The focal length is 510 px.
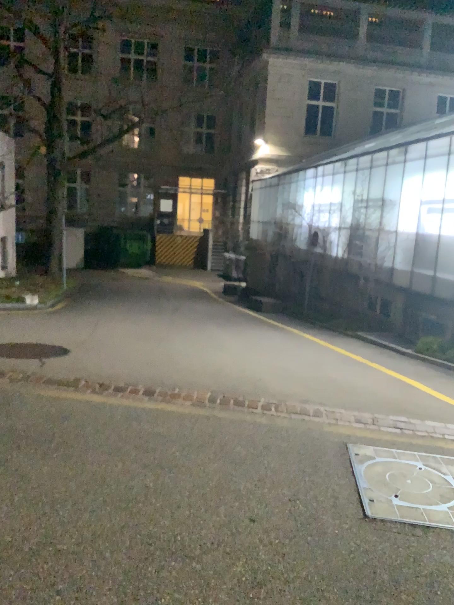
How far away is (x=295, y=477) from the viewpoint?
3525 mm

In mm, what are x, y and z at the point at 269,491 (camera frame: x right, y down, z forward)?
(283, 1276, 3307)

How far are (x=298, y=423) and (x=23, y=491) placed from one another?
2.39m

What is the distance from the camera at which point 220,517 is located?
297cm

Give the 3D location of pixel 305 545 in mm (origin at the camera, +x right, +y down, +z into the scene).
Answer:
(431, 1367, 2771)

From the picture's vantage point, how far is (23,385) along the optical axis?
4.83 m

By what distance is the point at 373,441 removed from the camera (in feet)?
14.0

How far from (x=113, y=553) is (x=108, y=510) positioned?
38 centimetres

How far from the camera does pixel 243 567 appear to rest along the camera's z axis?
2570 mm

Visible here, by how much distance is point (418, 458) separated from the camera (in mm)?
3975

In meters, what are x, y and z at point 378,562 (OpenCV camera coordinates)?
(0.81, 1.41, 2.69)

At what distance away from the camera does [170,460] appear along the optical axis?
11.8 ft

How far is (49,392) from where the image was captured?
470 centimetres

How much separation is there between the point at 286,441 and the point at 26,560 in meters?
2.20

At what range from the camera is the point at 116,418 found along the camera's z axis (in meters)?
4.28
